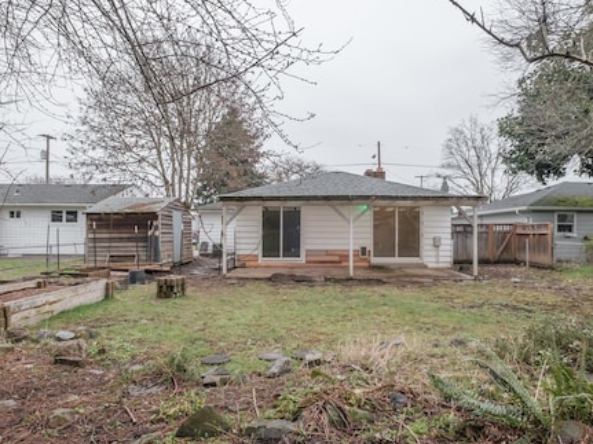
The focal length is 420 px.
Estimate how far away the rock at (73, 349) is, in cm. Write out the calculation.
Opposite edges: (55, 347), (87, 348)
Real span ≈ 34.2 cm
Span in the image = √((87 - 55)² + (348 - 347)²) = 32 px
Depth = focal length × real span / span in the image = 420 × 34.2 / 32 = 448.9 cm
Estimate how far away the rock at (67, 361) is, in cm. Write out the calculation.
Opposite edges: (53, 358), (85, 363)
Real span ≈ 31.4 cm
Span in the image = √((85 - 53)² + (363 - 358)²) = 32 px
Depth = focal length × real span / span in the image = 420 × 31.4 / 32 = 412.1 cm
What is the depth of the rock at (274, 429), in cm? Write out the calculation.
Opposite edges: (244, 430), (297, 429)
Real span ≈ 30.2 cm
Span in the image = √((297 - 244)² + (430 - 429)²) = 53 px
Depth = focal length × real span / span in the image = 420 × 30.2 / 53 = 239.3 cm
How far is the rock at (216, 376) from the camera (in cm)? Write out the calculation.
Opposite edges: (200, 380), (231, 373)
Real span ≈ 26.7 cm
Span in the image = √((231 - 200)² + (380 - 373)²) = 32 px
Depth = focal length × real span / span in the image = 420 × 26.7 / 32 = 350.4 cm
